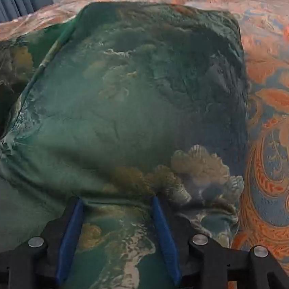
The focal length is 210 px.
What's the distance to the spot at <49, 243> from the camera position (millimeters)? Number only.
70
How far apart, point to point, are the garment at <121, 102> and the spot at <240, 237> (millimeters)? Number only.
107
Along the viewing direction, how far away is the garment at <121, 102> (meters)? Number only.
0.11
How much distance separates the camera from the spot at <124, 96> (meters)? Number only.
0.12
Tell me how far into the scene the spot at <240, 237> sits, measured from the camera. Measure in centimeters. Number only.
11
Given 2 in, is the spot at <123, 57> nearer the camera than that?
Nope
